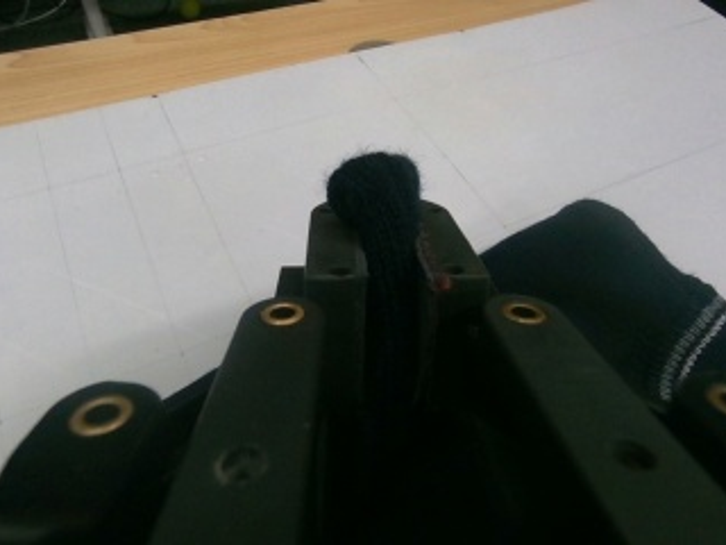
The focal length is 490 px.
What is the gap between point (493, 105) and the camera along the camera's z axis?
0.28 metres

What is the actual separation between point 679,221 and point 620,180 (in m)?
0.03

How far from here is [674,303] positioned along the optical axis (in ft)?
0.61

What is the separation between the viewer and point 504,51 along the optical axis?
0.32 meters

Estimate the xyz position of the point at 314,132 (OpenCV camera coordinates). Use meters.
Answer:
(-0.025, -0.072, 0.254)

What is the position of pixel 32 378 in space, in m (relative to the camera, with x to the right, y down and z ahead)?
(-0.115, 0.037, 0.167)

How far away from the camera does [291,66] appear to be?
0.29m

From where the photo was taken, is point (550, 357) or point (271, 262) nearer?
point (550, 357)

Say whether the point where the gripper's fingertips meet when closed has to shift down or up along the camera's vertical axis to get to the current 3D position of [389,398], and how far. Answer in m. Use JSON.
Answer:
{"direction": "down", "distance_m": 0.029}

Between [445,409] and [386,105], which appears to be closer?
[445,409]

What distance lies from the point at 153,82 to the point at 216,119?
73mm

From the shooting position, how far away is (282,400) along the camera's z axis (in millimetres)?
60

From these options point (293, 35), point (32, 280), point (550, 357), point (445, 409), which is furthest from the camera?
point (293, 35)

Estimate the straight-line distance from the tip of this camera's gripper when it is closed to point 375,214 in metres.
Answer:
0.01

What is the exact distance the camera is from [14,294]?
0.18 meters

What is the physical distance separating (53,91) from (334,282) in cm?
28.2

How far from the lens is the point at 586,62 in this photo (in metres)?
0.32

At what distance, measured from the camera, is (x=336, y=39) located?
1.108 feet

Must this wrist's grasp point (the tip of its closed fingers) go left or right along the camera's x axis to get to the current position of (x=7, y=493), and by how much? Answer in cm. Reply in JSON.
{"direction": "left", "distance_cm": 3.8}

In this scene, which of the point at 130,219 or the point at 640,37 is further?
the point at 640,37

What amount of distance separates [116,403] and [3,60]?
12.94 inches

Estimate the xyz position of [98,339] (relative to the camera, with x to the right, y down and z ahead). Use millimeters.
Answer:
(-97, 25, 177)

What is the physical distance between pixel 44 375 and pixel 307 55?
24.9cm

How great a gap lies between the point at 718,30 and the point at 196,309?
41.2 cm

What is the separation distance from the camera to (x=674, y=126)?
0.29m

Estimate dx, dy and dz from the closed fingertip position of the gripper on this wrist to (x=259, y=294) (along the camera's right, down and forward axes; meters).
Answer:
(-0.043, 0.013, 0.088)

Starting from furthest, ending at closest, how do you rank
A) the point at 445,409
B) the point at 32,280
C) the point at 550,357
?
the point at 32,280 → the point at 445,409 → the point at 550,357
